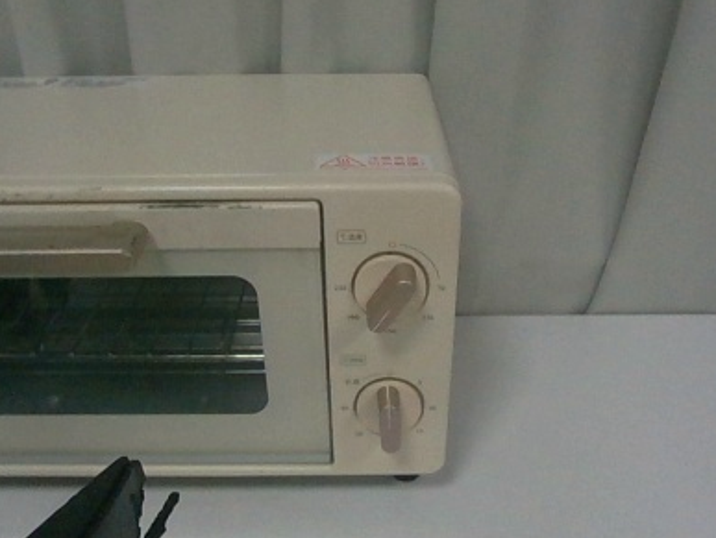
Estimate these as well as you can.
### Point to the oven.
<111, 270>

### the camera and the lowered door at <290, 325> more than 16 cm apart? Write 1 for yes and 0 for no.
This photo doesn't show any lowered door.

